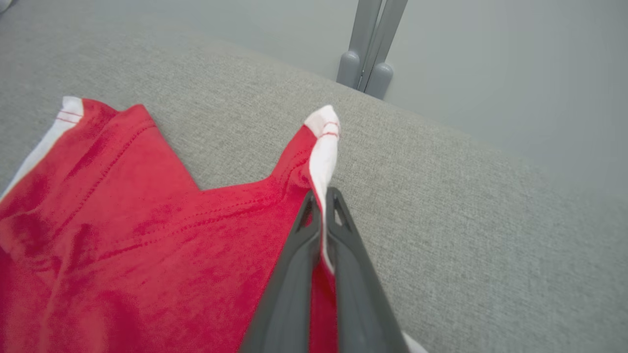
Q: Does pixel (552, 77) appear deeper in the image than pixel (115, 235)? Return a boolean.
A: True
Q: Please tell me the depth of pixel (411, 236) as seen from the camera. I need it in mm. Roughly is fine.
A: 150 mm
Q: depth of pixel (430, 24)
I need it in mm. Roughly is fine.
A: 372 mm
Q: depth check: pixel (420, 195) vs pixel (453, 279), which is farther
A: Pixel (420, 195)
